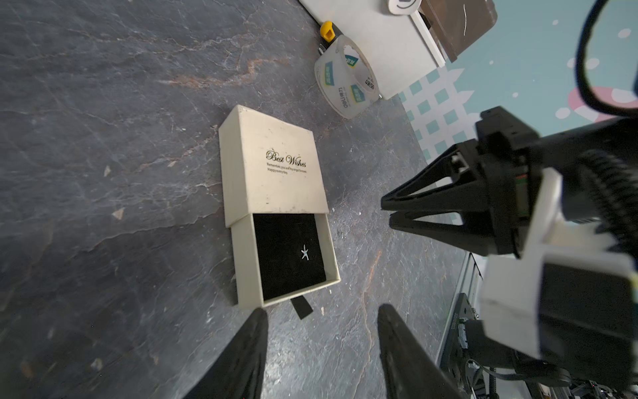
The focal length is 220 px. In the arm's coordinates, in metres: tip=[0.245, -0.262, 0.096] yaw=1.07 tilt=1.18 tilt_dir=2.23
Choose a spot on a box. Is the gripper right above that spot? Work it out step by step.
Box: pixel (275, 204)
Spot straight below the gripper: (233, 326)
Error right in the image ≈ -0.001 m
Error up in the image ≈ 0.070 m
Image right, in the arm's axes = (cos(yaw), sin(yaw)) = (cos(1.07), sin(1.07)) = (0.480, 0.877)
Image up, in the arm's axes = (-sin(yaw), cos(yaw)) = (-0.877, 0.480)
Move = error right · image right + error up · image up = -0.001 · (0.480, 0.877) + 0.070 · (-0.877, 0.480) = (-0.062, 0.033) m
New position = tip + move = (0.245, -0.262) + (-0.062, 0.033) = (0.183, -0.229) m
Length of the move = √((-0.062)² + 0.033²) = 0.070 m
Lined up (within 0.02 m)? 0.070 ≥ 0.02, so no
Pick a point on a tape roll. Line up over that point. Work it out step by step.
Tape roll: pixel (346, 80)
Spot straight below the gripper: (233, 326)
Error right in the image ≈ 0.085 m
Error up in the image ≈ 0.282 m
Image right, in the arm's axes = (cos(yaw), sin(yaw)) = (cos(1.07), sin(1.07)) = (0.480, 0.877)
Image up, in the arm's axes = (-sin(yaw), cos(yaw)) = (-0.877, 0.480)
Move = error right · image right + error up · image up = 0.085 · (0.480, 0.877) + 0.282 · (-0.877, 0.480) = (-0.207, 0.210) m
New position = tip + move = (0.245, -0.262) + (-0.207, 0.210) = (0.038, -0.052) m
Length of the move = √((-0.207)² + 0.210²) = 0.295 m
Lined up before moving (within 0.02 m)? 0.295 ≥ 0.02, so no
